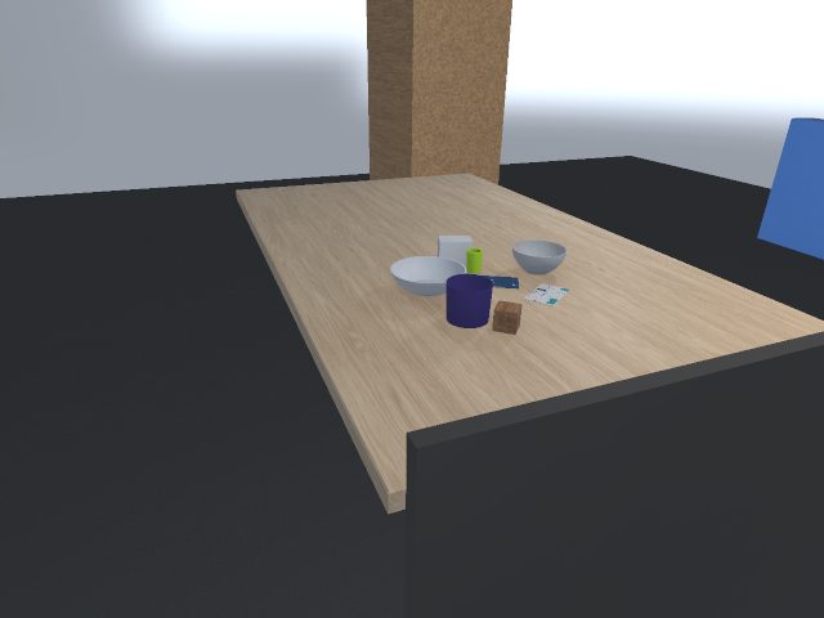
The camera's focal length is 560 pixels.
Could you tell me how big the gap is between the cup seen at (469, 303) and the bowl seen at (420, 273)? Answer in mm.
29 millimetres
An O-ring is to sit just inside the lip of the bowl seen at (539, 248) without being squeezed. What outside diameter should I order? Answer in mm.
100 millimetres
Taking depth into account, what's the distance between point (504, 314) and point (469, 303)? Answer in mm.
55 millimetres
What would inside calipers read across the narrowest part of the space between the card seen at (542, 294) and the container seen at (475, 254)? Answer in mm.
119 millimetres
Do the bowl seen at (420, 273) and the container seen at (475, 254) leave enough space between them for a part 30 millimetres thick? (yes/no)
yes
